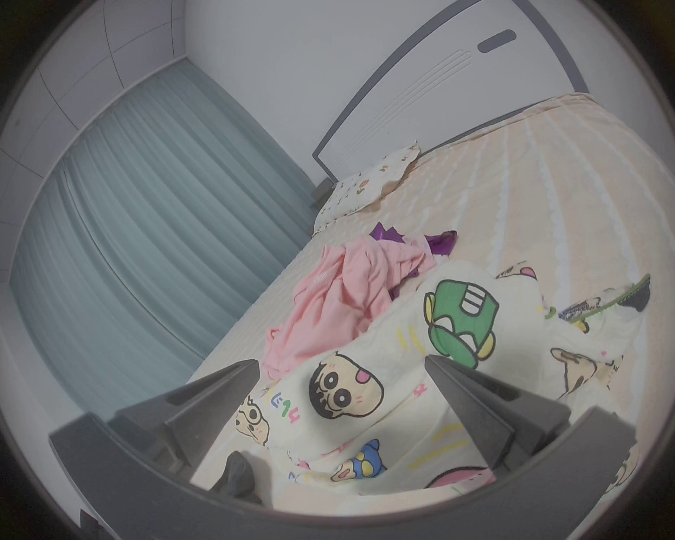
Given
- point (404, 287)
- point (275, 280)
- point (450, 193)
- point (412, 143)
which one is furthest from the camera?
point (275, 280)

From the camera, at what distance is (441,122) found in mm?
546

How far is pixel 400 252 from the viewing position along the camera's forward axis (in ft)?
0.81

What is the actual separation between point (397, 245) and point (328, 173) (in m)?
1.21

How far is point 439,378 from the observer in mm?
75

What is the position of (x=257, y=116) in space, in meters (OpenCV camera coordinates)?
(-0.683, -1.334, 1.198)

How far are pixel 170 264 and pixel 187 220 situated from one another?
1.148ft

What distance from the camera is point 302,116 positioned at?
974 mm

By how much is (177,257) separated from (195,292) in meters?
0.30

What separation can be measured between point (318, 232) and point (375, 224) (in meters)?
0.69

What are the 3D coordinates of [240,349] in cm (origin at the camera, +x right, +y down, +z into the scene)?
(-33.4, 27.1, 55.4)

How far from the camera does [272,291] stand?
878mm

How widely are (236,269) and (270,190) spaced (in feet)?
2.30

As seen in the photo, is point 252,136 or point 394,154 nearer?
point 394,154

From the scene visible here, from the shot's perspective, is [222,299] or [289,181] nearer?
[222,299]

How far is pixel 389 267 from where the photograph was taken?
238 millimetres

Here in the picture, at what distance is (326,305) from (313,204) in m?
1.53

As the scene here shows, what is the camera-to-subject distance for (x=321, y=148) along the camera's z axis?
1.09 metres

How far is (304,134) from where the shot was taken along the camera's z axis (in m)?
1.11

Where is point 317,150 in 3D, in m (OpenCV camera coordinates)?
(-0.132, -0.839, 1.133)

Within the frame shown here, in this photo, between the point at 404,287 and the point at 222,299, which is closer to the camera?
the point at 404,287

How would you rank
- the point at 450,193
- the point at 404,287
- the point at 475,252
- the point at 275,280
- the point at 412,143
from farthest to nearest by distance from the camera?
the point at 275,280
the point at 412,143
the point at 450,193
the point at 404,287
the point at 475,252

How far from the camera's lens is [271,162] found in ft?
4.54
